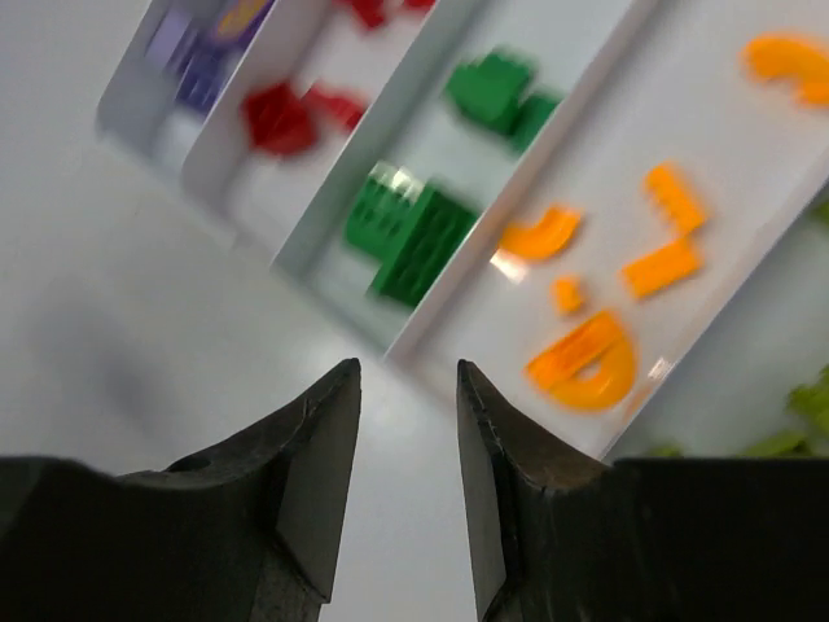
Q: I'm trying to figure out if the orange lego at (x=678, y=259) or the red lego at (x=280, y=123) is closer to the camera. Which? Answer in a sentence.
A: For the orange lego at (x=678, y=259) versus the red lego at (x=280, y=123), closer to the camera is the orange lego.
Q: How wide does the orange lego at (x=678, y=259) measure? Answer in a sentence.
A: The real width of the orange lego at (x=678, y=259) is roughly 1.6 cm.
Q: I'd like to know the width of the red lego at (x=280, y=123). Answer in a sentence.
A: The red lego at (x=280, y=123) is approximately 3.5 cm in width.
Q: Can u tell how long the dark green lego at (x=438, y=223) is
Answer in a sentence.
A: The object referred to as the dark green lego at (x=438, y=223) is roughly 5.8 cm long.
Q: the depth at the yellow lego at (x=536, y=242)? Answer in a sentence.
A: The distance from the camera to the yellow lego at (x=536, y=242) comes out to 24.7 cm.
